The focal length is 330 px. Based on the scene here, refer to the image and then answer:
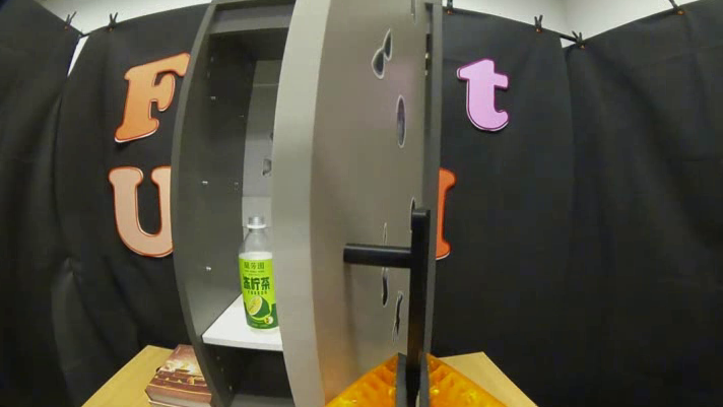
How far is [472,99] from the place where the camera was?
0.990m

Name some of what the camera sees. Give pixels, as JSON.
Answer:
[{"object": "door handle", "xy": [415, 272]}]

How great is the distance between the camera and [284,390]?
639 millimetres

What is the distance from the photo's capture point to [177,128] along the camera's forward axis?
1.485 ft

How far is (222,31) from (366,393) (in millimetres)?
597

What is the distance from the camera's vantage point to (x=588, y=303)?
3.001 feet

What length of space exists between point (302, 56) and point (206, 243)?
0.557 m

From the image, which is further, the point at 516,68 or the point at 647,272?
the point at 516,68

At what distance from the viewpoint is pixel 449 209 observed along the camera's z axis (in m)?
0.993

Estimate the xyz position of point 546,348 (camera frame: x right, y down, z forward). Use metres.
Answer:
(0.719, 0.667, 1.028)

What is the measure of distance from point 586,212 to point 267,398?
1197 millimetres

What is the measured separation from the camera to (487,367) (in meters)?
0.867

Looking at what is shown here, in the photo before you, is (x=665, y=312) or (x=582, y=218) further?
(x=582, y=218)

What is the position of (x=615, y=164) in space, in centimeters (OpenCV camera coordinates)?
(85.1, -15.7, 85.1)

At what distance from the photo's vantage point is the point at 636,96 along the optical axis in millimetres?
745

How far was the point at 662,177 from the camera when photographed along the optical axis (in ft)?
2.173

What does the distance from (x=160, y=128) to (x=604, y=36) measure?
1674 mm

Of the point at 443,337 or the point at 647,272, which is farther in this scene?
the point at 443,337
